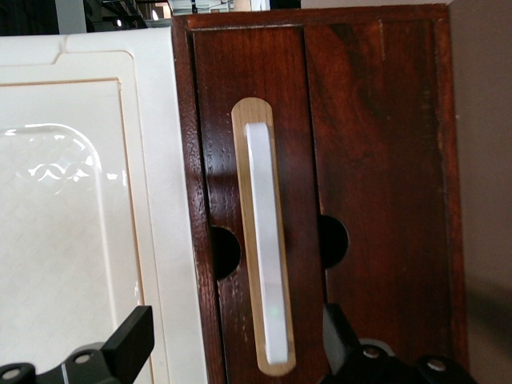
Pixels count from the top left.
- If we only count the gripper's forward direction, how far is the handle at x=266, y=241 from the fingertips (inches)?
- 1.6in.
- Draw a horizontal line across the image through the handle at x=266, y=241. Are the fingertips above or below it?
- Below.
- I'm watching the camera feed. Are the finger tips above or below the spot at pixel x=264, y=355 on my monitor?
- Above.
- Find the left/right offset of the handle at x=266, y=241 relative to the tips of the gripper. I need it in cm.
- Right: 1.7cm.
